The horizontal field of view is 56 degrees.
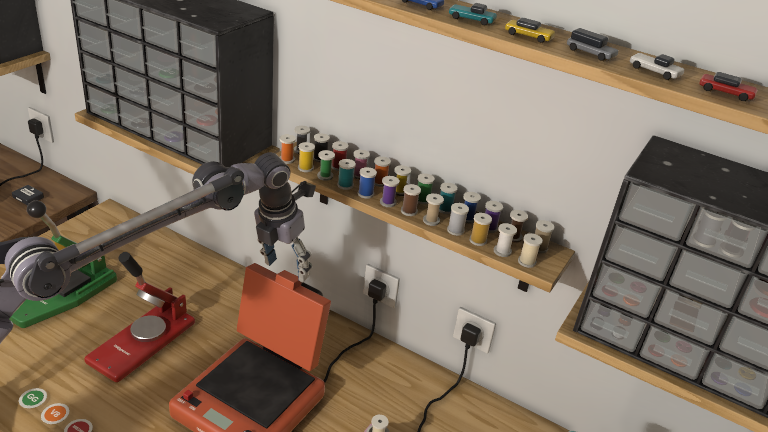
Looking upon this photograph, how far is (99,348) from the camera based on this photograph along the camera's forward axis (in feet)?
5.018

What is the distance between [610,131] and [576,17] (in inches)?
7.52

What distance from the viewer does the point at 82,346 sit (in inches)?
61.36

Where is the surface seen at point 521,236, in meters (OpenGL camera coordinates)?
(0.250, -0.037, -1.318)

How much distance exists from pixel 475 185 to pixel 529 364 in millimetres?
404

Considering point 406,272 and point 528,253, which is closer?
point 528,253

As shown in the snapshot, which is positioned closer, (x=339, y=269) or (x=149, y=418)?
(x=149, y=418)

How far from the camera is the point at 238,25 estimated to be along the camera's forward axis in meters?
1.346

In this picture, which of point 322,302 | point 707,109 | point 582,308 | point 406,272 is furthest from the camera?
point 406,272

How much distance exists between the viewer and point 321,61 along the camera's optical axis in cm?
142.0

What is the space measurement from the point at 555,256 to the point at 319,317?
45.4cm

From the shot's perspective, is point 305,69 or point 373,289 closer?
point 305,69

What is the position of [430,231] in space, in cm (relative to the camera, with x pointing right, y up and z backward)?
(8.4, -2.8, -131.0)

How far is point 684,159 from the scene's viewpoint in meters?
1.074

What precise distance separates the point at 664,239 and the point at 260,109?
0.847 meters

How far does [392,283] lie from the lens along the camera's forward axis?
5.174 feet

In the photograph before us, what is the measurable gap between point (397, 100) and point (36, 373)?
0.923 metres

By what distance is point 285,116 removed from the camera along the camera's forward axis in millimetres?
1536

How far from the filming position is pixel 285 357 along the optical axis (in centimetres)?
145.1

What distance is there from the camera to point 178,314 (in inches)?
63.67

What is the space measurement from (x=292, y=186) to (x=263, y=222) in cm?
36.2

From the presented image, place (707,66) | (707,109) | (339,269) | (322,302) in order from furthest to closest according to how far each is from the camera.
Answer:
(339,269) > (322,302) > (707,66) > (707,109)

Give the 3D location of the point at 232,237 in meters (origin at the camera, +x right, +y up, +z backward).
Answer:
(-0.380, -0.054, -1.816)
